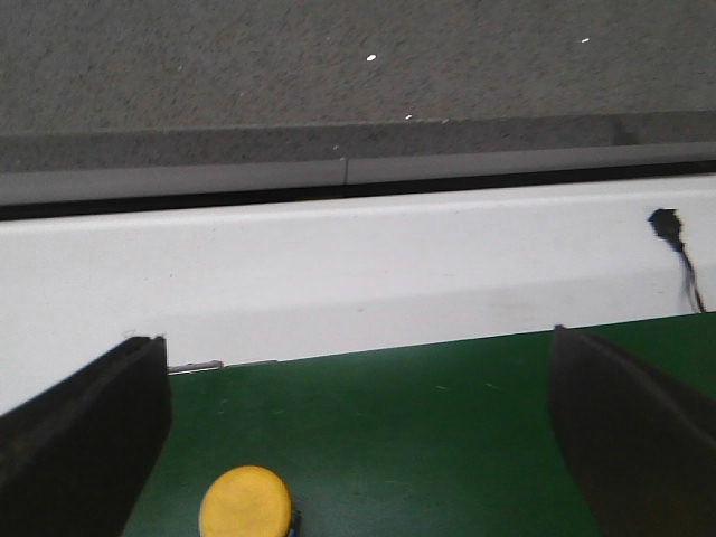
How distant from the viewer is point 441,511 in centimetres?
30.3

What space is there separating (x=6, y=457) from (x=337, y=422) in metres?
0.28

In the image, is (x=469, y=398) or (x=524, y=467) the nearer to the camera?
(x=524, y=467)

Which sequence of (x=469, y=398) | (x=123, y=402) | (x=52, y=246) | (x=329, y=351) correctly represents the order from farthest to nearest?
(x=52, y=246) → (x=329, y=351) → (x=469, y=398) → (x=123, y=402)

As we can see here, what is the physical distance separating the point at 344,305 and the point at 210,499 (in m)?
0.22

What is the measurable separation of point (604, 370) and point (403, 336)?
0.35 m

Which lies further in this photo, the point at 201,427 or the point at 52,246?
the point at 52,246

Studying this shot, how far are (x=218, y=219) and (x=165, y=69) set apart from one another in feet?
0.43

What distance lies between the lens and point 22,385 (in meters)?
0.40

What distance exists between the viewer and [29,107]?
0.42 metres

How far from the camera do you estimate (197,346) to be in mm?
420

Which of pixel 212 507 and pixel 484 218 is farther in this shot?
pixel 484 218

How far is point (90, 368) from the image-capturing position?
84 millimetres

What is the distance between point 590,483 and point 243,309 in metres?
0.37

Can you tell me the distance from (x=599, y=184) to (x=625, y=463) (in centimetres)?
50.4

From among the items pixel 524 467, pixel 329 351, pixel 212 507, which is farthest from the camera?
pixel 329 351

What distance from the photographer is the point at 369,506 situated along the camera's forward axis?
30.2 centimetres

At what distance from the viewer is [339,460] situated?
31.5 cm

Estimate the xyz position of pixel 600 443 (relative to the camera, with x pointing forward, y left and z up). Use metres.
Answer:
(0.087, -0.038, -0.031)

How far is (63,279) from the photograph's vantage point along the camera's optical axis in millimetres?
449

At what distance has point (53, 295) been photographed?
440mm

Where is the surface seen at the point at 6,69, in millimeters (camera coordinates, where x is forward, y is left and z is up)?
(442, 282, 139)

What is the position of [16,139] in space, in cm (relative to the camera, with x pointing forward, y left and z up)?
(41.0, 25.4, 7.7)
